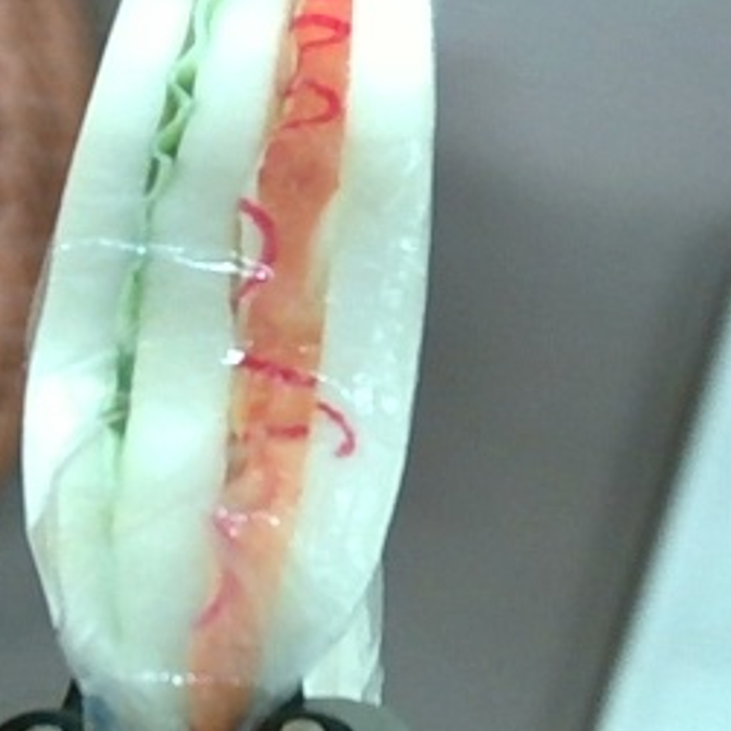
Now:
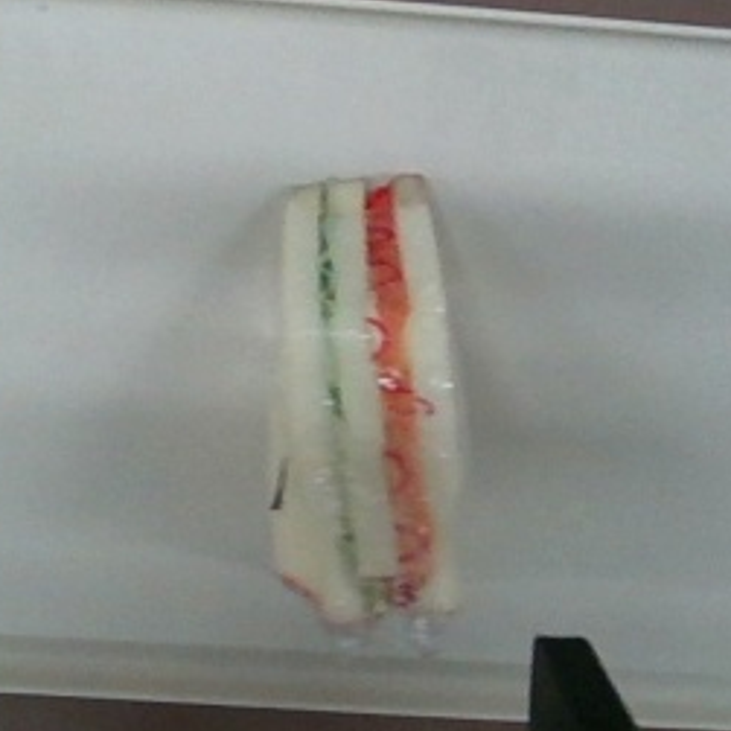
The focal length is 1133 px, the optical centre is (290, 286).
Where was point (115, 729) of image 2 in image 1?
out of view
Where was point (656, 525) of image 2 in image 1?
out of view
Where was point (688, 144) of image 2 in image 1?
out of view
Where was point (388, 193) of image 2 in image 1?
out of view
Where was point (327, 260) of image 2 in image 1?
out of view
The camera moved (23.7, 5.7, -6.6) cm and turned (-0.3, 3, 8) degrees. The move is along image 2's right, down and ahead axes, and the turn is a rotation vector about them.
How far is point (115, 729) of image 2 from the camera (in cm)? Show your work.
Match in image 1: out of view, so can't triangulate
Depth by eye ≈ 44.8 cm
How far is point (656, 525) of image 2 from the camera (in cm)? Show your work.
Match in image 1: out of view, so can't triangulate
Depth by eye ≈ 42.6 cm
